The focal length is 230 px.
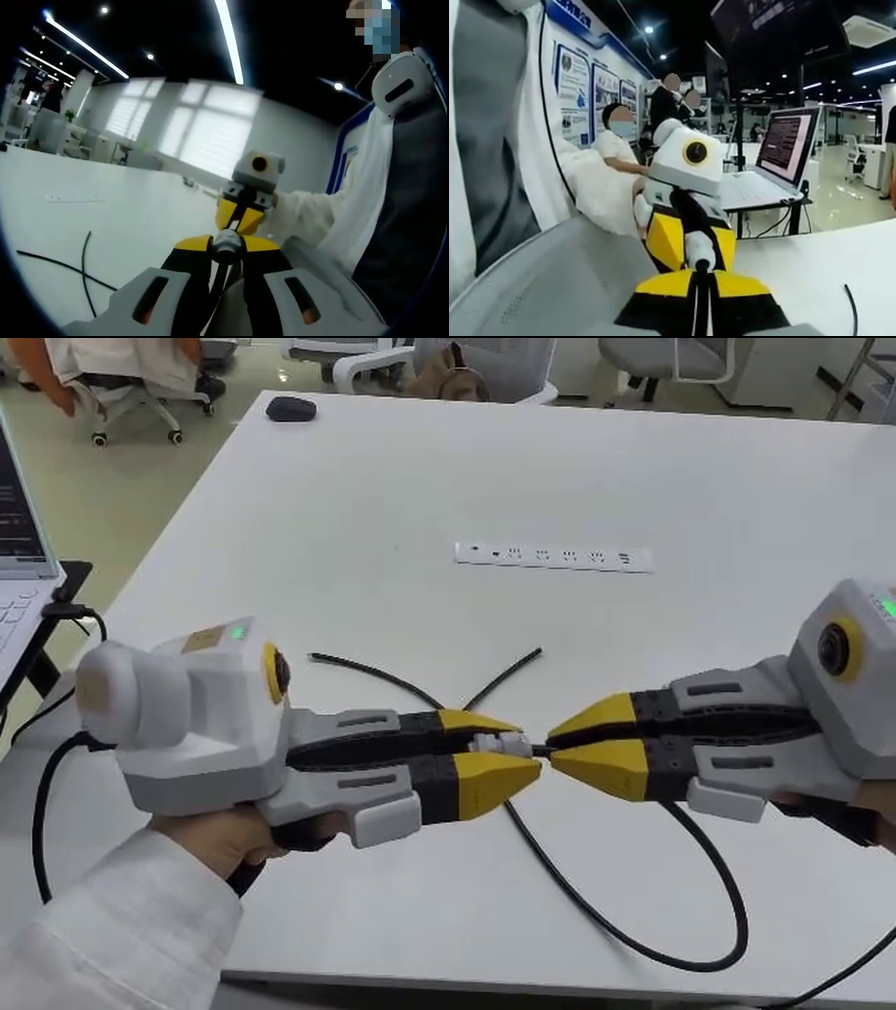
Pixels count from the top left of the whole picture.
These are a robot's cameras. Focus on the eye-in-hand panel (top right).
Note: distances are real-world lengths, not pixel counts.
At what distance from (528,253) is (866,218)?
290.1cm

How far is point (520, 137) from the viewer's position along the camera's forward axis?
24.3 cm

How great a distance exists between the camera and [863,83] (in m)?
3.671

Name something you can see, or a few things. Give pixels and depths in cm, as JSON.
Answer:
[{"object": "gland", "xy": [701, 253], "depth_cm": 13.9}]

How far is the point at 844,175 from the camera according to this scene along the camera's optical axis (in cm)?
344.9

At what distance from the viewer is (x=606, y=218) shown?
300 millimetres

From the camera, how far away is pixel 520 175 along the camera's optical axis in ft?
0.791

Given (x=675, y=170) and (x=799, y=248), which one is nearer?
(x=675, y=170)

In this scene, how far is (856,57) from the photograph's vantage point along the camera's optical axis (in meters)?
3.122

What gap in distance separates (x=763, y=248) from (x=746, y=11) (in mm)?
721

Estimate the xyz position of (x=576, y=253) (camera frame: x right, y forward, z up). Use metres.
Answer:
(-0.126, 0.267, -0.108)

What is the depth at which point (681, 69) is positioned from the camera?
4444mm

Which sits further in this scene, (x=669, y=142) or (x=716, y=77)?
(x=716, y=77)

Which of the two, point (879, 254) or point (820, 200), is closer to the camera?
point (879, 254)

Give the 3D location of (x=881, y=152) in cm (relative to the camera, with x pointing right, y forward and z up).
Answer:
(311.6, 246.4, 25.1)

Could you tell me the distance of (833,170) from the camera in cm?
383.9

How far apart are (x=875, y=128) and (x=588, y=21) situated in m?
5.664

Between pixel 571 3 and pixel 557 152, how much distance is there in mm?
2369
